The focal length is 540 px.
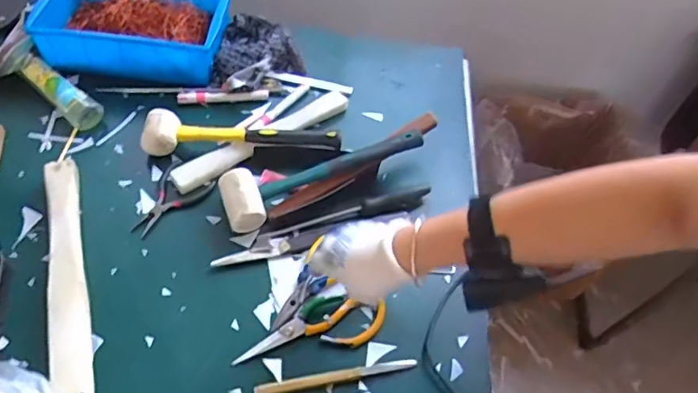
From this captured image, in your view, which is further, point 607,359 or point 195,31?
point 607,359

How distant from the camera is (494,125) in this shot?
137.6 centimetres

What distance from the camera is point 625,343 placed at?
5.058 feet

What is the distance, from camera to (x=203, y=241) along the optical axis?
69.7 cm

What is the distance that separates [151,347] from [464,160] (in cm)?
53.2

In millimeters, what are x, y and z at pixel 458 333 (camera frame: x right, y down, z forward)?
(133, 167, 675)

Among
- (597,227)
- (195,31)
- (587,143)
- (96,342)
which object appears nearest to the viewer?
(597,227)

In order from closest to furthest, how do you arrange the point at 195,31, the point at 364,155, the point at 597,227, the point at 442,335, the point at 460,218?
the point at 597,227, the point at 460,218, the point at 442,335, the point at 364,155, the point at 195,31

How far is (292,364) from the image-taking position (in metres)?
0.619

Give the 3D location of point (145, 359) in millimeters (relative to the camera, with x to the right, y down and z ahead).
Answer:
(-231, 184, 599)

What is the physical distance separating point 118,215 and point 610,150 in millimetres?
1256

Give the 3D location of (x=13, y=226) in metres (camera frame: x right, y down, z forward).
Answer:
(-0.439, 0.040, 0.673)

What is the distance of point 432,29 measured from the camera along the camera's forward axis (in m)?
1.795

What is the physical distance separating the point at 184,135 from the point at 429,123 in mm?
359

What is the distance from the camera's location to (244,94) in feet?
2.797

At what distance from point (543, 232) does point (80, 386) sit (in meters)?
0.491

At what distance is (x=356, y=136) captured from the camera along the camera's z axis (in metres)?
0.853

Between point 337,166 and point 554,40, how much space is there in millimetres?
1210

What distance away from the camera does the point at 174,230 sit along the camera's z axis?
27.62 inches

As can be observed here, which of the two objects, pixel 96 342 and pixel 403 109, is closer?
pixel 96 342

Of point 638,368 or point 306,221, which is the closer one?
point 306,221

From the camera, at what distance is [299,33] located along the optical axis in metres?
0.914

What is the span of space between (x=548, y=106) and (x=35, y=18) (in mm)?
1216
